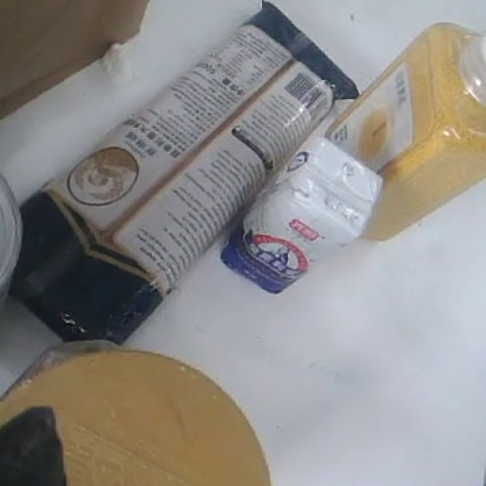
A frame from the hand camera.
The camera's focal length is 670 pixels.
- the jar lid at <147, 483> ahead of fingertips along the gripper's pointing direction: 60 mm.
- the jar lid at <147, 483> L/R of the gripper: Left.
- tool-frame up/down offset to the jar lid at <147, 483>: Down by 52 mm.
